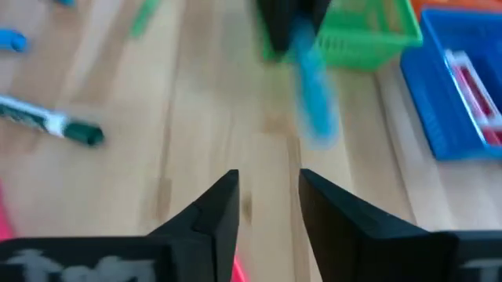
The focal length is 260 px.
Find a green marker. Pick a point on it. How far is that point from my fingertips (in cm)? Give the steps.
Where the fingertips would meet: pixel (274, 182), depth: about 10.9 cm
Green marker: pixel (44, 120), depth: about 19.6 cm
Ahead = object depth - fingertip depth = 19.6 - 10.9 = 8.7 cm
Right of the fingertips: about -17.0 cm
Down from the fingertips: about -3.3 cm
Straight-line distance = sqrt(ahead^2 + right^2 + down^2) = sqrt(8.7^2 + (-17.0)^2 + (-3.3)^2) = 19.4 cm
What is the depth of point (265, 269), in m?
0.186
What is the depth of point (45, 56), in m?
0.239
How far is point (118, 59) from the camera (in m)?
0.247
